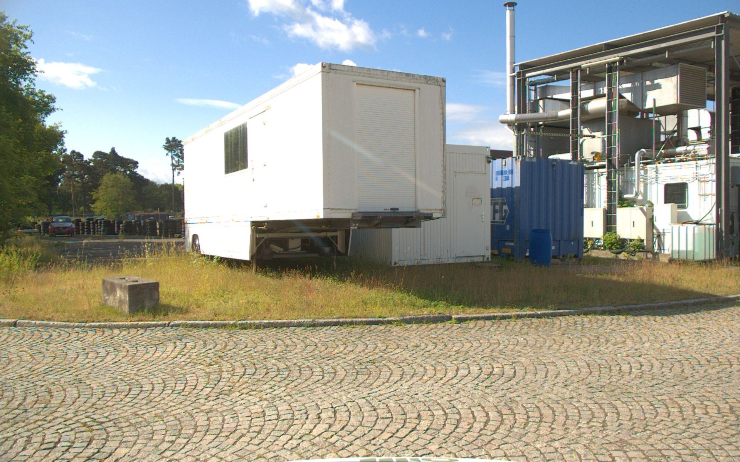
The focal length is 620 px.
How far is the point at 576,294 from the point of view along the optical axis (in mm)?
10813

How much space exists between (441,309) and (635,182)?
13979 millimetres

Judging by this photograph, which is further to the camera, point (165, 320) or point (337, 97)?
point (337, 97)

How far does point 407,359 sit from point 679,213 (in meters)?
15.9

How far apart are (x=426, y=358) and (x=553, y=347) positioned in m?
1.59

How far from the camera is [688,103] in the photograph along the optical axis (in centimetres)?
2010

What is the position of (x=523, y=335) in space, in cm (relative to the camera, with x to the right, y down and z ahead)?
(192, 134, 810)

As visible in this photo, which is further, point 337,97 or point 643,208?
point 643,208

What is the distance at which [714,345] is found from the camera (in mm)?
7315

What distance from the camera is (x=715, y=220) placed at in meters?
18.6

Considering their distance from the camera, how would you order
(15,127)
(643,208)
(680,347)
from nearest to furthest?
(680,347), (643,208), (15,127)

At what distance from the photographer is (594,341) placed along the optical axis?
766 cm

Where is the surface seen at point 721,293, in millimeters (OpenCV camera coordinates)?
(6190, 1141, 11147)

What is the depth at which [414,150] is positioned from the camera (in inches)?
436

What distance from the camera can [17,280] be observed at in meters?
13.1

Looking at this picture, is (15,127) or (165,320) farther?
(15,127)

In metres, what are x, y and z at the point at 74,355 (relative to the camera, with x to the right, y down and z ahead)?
(-3.57, 1.44, 7.37)

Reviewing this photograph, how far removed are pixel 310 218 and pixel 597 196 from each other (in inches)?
582

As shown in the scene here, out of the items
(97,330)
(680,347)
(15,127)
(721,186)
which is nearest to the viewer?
(680,347)

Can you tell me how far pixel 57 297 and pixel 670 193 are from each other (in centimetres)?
1758

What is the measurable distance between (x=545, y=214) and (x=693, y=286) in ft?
18.7

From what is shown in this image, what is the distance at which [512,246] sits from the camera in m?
17.0

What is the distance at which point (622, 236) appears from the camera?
68.4ft
